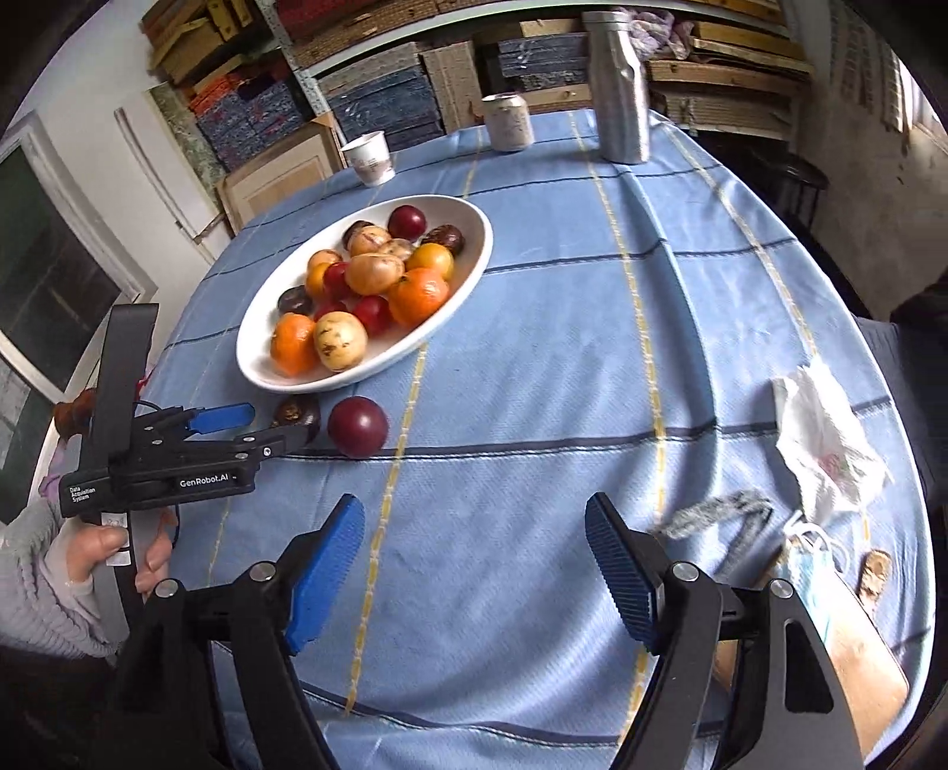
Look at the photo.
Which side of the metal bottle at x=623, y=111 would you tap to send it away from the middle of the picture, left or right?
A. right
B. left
B
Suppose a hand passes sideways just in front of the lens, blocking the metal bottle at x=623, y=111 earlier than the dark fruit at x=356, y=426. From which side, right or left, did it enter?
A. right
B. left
A
